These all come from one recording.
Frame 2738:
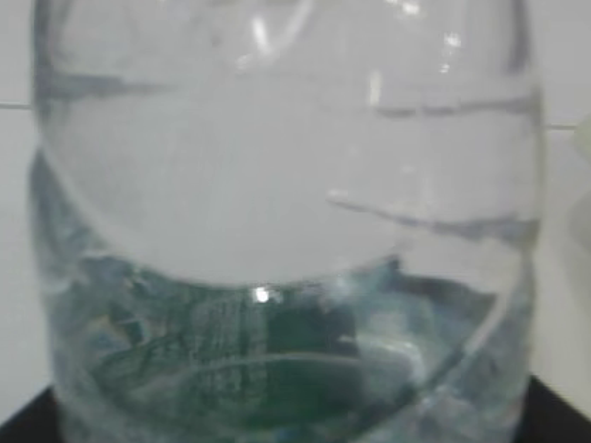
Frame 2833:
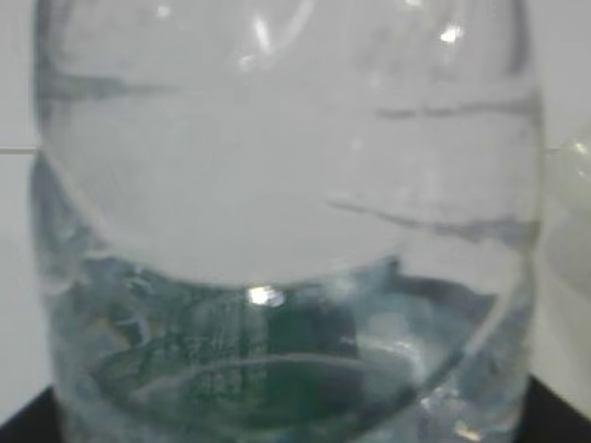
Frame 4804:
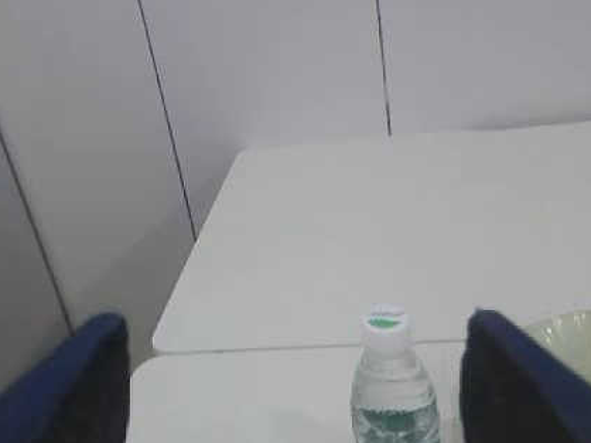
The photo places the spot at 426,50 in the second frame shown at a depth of 16 inches.
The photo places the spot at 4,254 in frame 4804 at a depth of 52 inches.
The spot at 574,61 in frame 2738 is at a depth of 14 inches.
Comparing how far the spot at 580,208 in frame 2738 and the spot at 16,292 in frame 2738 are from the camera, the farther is the spot at 580,208 in frame 2738.
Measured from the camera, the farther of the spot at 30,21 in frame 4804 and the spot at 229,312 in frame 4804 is the spot at 30,21 in frame 4804.
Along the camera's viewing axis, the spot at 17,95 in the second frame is 14 inches out.
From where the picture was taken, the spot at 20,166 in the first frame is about 11 inches away.
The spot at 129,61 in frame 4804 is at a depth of 48 inches.
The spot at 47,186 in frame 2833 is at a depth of 11 inches.
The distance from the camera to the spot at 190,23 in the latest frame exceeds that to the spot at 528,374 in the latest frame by 42 inches.
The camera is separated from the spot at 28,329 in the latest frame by 55 inches.
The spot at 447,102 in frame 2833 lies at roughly 14 inches from the camera.
